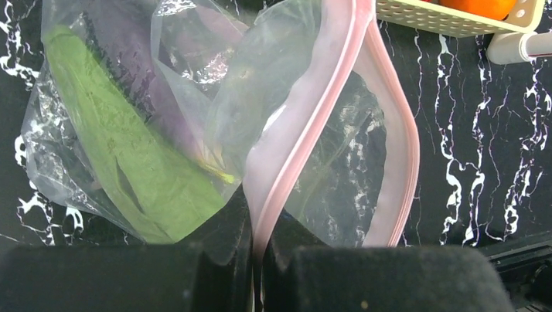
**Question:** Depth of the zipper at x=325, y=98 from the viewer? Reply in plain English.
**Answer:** Somewhere near 9.1 centimetres.

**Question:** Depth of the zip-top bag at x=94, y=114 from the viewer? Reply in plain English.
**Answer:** Somewhere near 28.3 centimetres.

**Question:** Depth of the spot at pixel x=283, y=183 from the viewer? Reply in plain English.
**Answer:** Somewhere near 9.3 centimetres.

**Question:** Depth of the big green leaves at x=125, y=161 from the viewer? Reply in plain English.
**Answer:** Somewhere near 29.1 centimetres.

